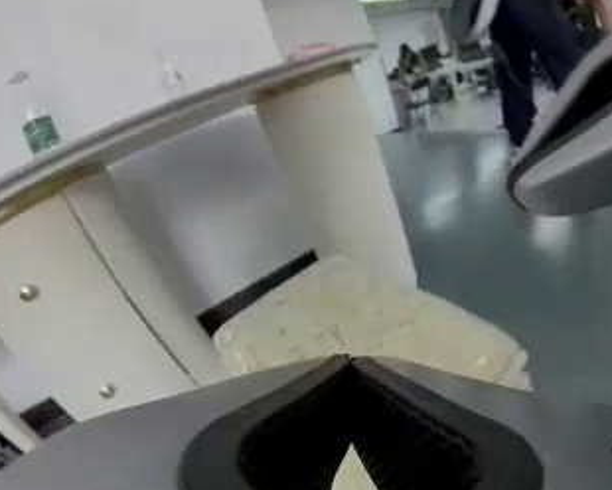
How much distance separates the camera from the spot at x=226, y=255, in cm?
About 113.2 centimetres from the camera.

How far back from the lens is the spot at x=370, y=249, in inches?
It's about 30.6 inches away.

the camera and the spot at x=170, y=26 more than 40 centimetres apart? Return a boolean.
true

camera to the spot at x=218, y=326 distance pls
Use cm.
It's roughly 119.6 centimetres from the lens.

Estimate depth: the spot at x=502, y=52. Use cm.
Approximately 96.8 centimetres.

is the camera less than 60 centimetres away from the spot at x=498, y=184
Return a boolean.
false

